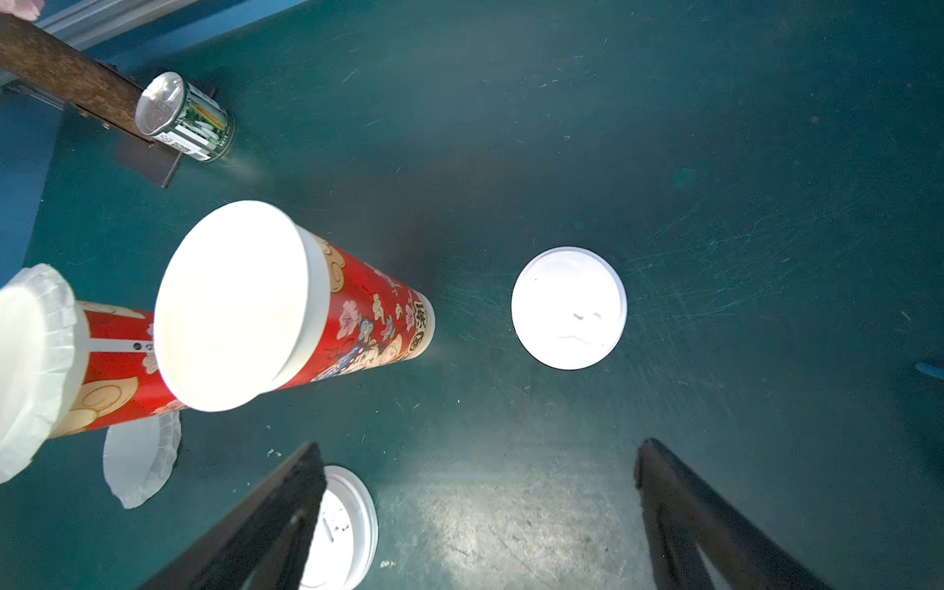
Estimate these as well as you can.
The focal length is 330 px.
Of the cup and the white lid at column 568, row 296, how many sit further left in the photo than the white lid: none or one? one
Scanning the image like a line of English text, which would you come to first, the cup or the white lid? the cup
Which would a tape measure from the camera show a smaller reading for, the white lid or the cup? the cup
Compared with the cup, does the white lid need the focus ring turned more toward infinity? yes
